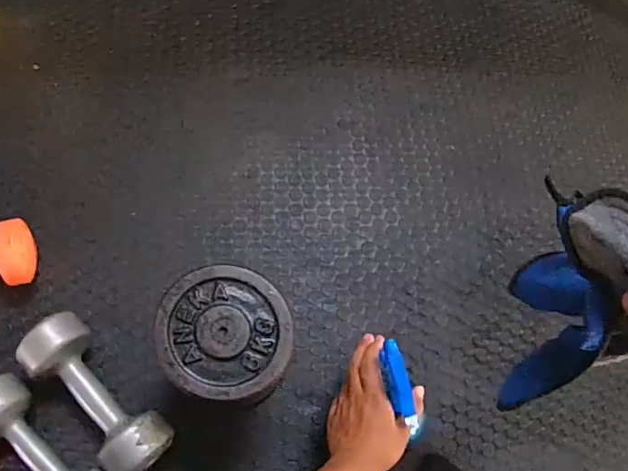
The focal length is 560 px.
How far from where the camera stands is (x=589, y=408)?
739mm

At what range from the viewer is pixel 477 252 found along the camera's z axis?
2.629 feet

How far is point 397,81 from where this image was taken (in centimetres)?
86.7

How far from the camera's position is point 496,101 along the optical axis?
0.890 metres

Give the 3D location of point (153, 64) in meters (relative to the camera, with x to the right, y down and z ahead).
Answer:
(-0.248, -0.265, 0.818)

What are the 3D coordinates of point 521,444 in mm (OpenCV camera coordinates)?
(295, 295, 717)

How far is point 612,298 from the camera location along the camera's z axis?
344mm

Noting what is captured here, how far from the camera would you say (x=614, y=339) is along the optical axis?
34.7 cm

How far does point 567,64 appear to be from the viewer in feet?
3.129

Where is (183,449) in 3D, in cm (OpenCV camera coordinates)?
(-16.0, 26.8, 65.3)

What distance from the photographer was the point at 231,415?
0.669 metres

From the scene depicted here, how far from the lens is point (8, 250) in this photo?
63.1 centimetres
